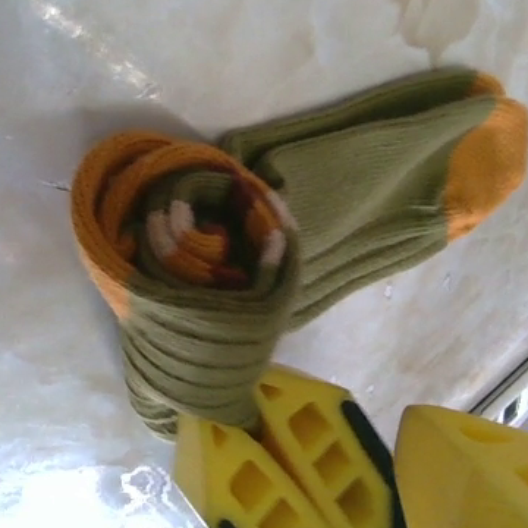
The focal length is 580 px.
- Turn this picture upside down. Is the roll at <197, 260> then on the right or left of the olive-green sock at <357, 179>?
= right
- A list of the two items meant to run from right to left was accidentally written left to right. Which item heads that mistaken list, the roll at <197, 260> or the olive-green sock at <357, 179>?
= the roll
